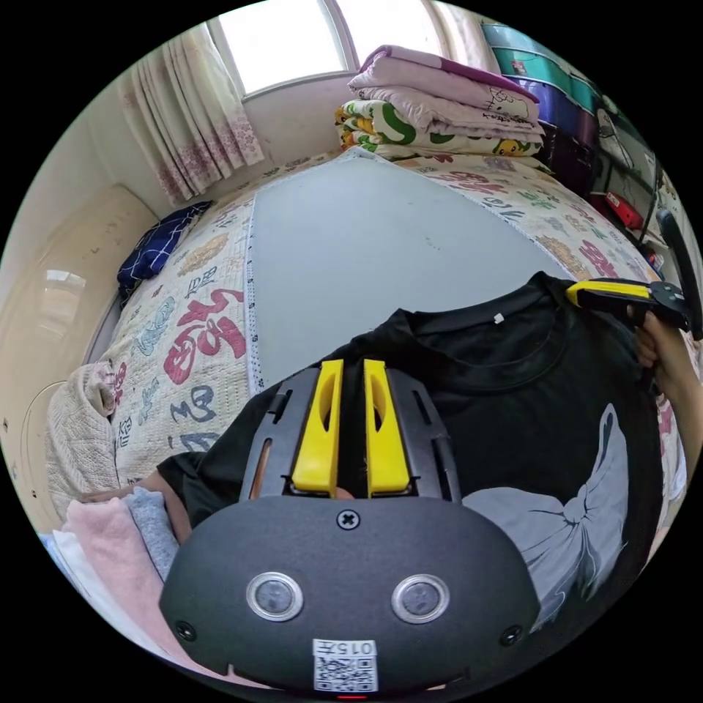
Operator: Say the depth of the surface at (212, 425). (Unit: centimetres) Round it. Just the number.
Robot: 26
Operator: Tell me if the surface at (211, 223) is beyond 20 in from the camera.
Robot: yes
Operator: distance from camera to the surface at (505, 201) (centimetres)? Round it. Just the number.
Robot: 39
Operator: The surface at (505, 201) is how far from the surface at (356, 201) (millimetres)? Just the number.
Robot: 434
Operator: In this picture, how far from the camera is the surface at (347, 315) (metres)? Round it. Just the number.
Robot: 0.28
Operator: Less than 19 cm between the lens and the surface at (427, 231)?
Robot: no
